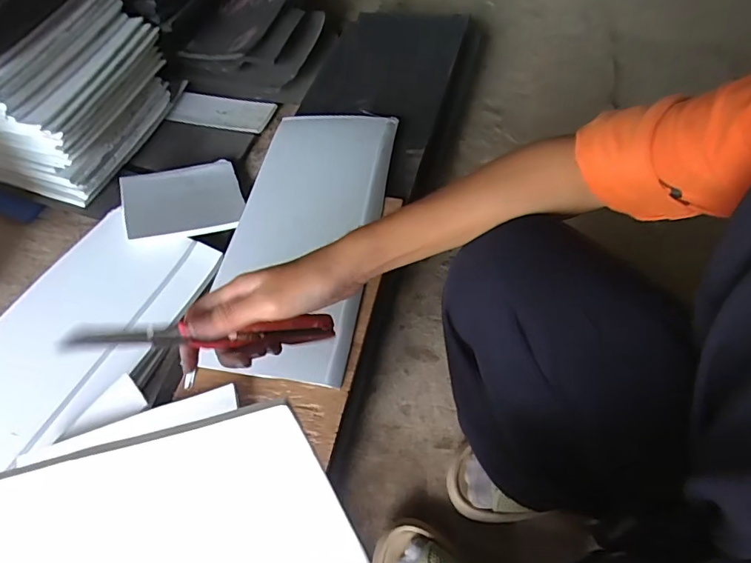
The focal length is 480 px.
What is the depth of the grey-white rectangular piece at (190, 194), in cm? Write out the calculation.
Endpoints: (122, 212), (240, 192)
Physical size ~ 20.6 cm
Apparent size = sqrt((240 - 122)**2 + (212 - 192)**2) = 120 px
Distance = focal length * physical size / apparent size = 480 * 20.6 / 120 = 82.4 cm
